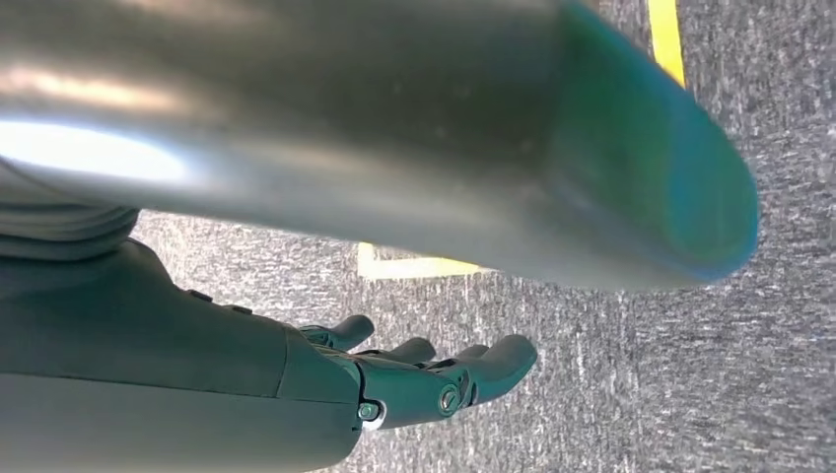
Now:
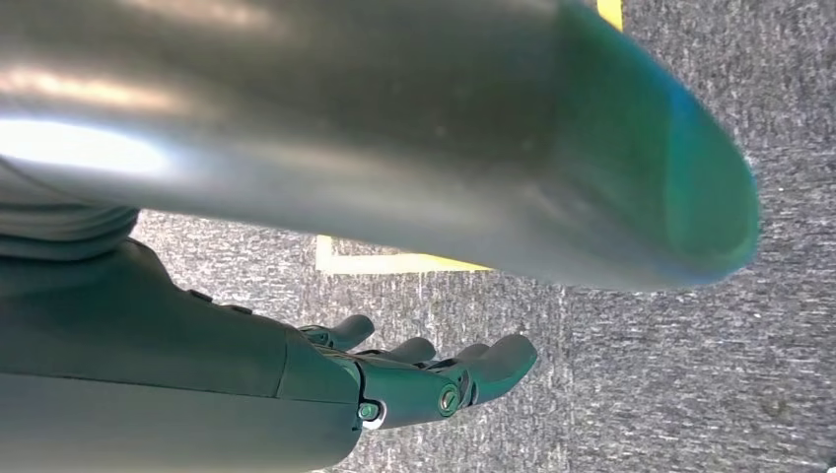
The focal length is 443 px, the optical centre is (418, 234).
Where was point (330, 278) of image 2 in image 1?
[373, 283]
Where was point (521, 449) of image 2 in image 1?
[583, 462]
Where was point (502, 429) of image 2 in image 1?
[560, 439]
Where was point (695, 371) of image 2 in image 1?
[784, 373]
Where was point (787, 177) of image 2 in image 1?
out of view
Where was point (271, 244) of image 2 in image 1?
[312, 252]
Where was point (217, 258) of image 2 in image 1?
[260, 268]
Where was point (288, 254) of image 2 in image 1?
[329, 261]
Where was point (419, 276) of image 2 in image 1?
[465, 278]
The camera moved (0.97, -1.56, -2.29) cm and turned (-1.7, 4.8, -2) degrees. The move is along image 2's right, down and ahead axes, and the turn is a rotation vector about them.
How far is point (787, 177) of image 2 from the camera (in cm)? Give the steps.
Same point in image 1: out of view, so can't triangulate
Estimated depth ≈ 43.8 cm
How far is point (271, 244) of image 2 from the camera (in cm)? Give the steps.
Same point in image 1: (312, 252)
Lens distortion: small
Corrected for the turn = (312, 252) rotated by (1.7, -4.8, 2) degrees = (272, 235)
Parallax in y = 235 - 244 = -9 px, too small to triangulate
Estimated depth ≈ 69.9 cm
